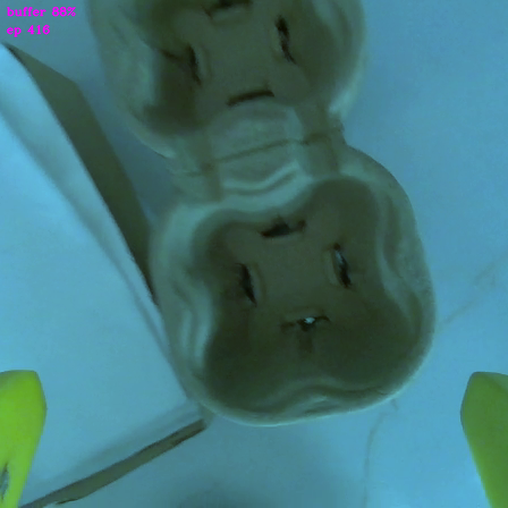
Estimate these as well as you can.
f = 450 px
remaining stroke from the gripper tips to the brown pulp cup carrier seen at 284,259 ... 116 millimetres.
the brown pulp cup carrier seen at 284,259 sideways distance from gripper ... Right by 15 millimetres.
